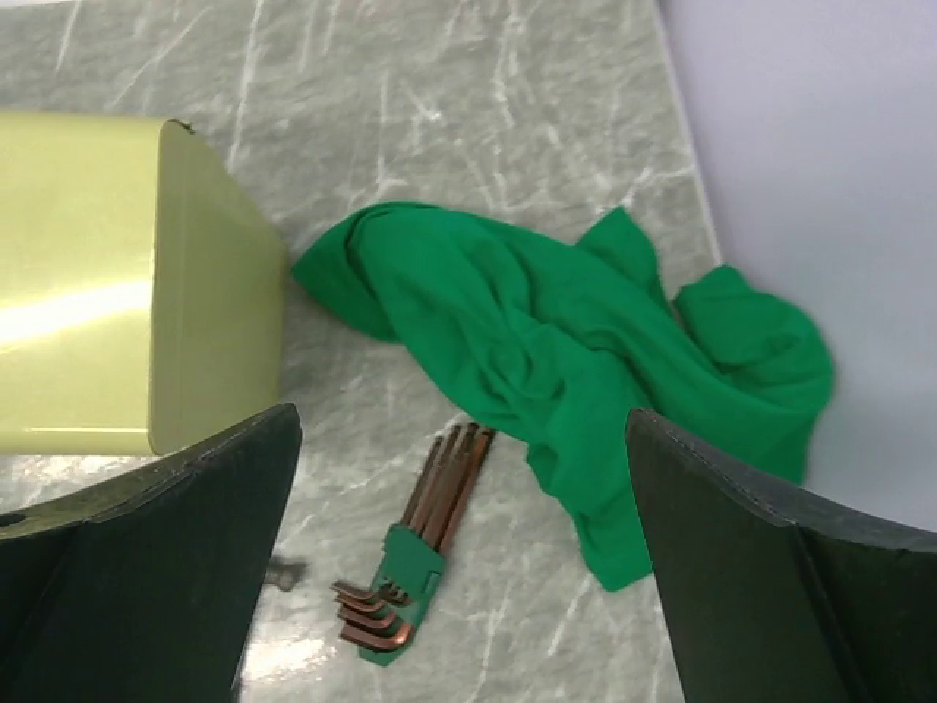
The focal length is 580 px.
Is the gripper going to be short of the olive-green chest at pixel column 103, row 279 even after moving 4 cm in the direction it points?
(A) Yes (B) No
(A) Yes
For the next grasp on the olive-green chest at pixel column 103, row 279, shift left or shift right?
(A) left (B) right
(A) left
